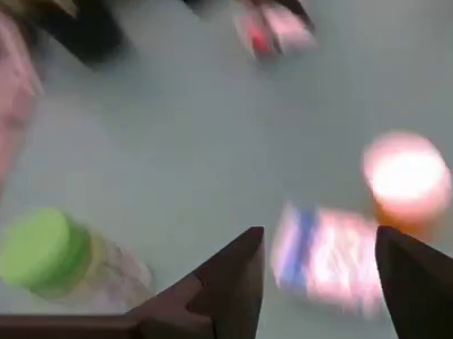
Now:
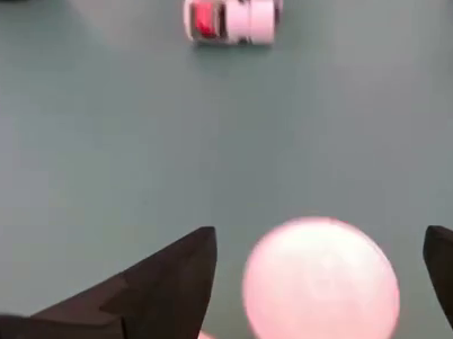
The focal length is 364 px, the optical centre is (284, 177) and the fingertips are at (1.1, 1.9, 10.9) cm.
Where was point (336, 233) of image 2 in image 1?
[409, 156]
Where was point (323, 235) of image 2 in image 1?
[403, 158]
